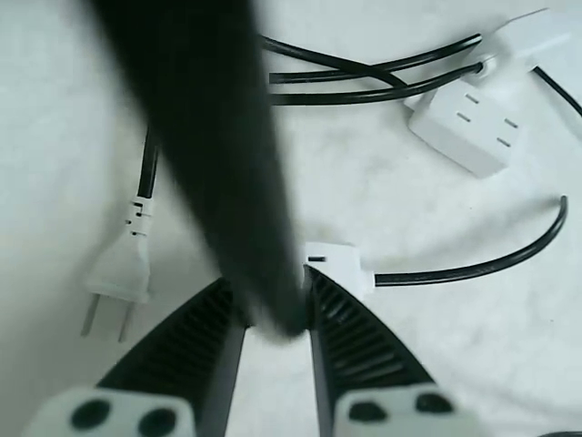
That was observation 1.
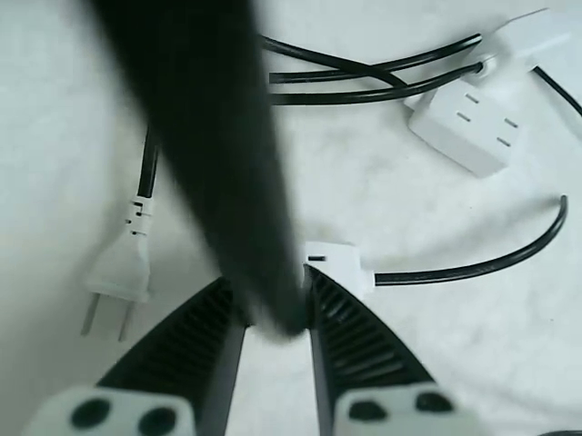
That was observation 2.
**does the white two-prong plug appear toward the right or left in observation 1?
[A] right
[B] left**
B

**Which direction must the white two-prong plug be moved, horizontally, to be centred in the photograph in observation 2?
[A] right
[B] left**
A

